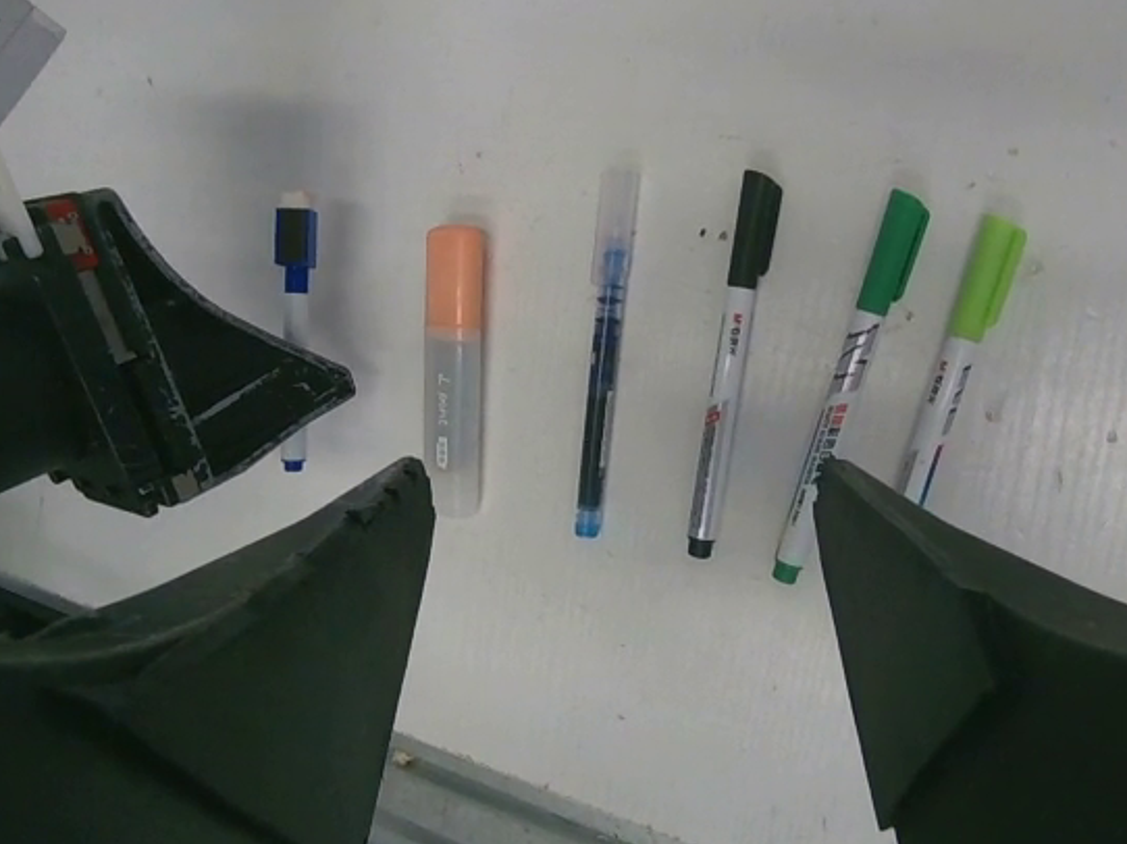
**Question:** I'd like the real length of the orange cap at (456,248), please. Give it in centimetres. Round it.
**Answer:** 4 centimetres

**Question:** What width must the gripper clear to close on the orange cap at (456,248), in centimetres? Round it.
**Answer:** 2 centimetres

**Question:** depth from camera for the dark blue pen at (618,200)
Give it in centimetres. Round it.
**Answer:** 31 centimetres

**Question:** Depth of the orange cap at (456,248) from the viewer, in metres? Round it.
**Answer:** 0.32 metres

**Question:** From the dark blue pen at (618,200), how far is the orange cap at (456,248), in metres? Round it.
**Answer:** 0.07 metres

